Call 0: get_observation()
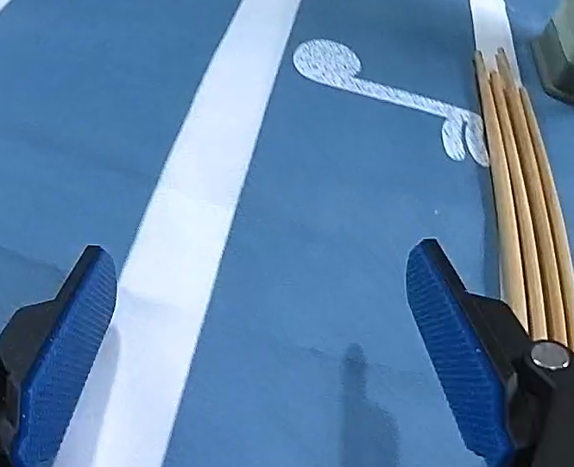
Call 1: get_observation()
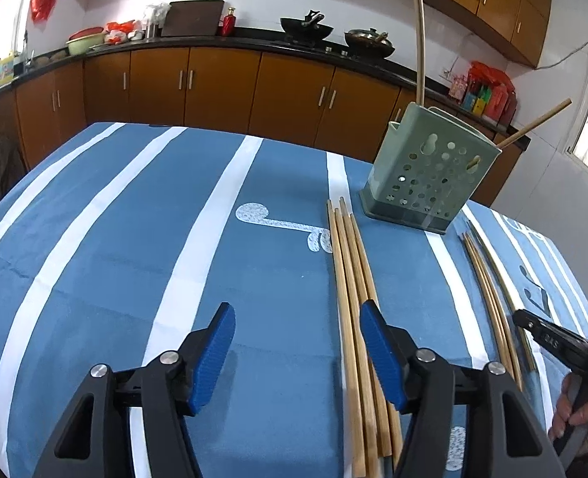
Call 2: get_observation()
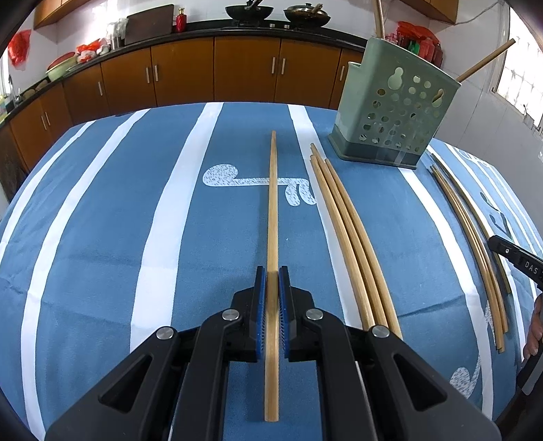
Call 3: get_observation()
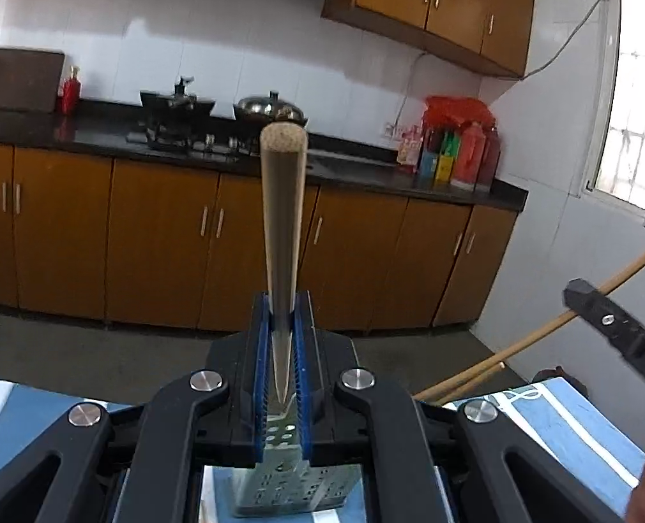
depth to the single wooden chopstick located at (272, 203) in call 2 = 6.5 inches.
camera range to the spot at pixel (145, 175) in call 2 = 7.1 inches.
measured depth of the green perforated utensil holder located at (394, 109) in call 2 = 7.0 inches.
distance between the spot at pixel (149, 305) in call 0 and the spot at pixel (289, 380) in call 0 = 1.9 inches.
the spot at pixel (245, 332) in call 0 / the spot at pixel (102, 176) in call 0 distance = 2.9 inches.
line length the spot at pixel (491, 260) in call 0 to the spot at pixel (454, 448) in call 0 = 3.1 inches.
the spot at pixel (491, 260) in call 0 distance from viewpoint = 7.9 inches.
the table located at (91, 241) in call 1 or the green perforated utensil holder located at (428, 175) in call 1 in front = The table.
